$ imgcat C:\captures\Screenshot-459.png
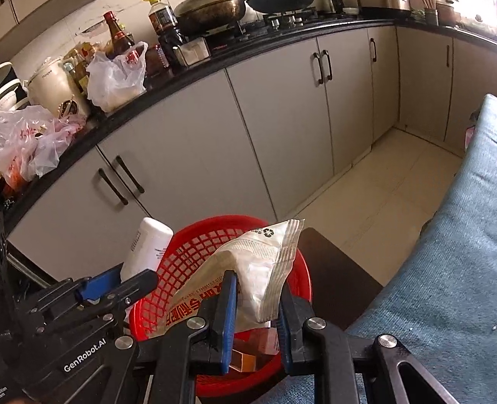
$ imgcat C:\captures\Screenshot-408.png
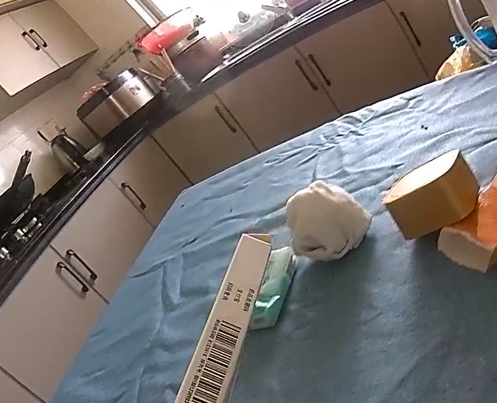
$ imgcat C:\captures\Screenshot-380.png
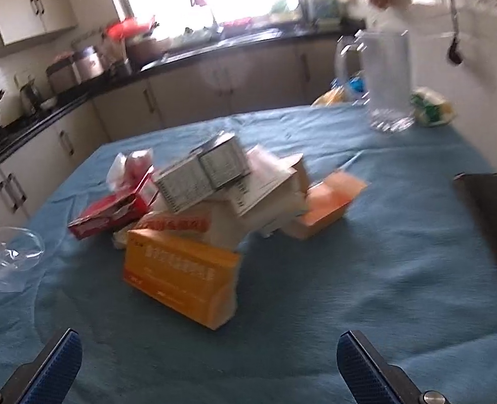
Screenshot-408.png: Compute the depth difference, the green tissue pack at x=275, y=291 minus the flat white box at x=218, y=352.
185 millimeters
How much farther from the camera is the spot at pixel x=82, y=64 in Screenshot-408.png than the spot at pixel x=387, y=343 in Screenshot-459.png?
2103 millimeters
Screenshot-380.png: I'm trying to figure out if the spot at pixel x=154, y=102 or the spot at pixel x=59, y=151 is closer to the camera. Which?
the spot at pixel x=59, y=151
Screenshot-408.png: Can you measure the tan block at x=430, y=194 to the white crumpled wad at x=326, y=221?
87 millimeters
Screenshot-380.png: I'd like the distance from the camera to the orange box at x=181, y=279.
220 millimeters
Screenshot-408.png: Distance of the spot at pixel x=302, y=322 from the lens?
288 millimeters
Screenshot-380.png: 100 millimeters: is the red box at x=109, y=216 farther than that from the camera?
yep
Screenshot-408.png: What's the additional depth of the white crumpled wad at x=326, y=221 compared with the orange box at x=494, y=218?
76 millimeters
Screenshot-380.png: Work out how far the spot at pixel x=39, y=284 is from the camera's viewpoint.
286 millimeters
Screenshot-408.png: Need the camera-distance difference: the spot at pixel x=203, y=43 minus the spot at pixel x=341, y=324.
1576 millimeters
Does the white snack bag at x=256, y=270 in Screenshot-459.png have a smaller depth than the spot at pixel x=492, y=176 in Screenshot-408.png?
yep
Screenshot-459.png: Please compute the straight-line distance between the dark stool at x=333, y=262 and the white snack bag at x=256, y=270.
321 millimeters
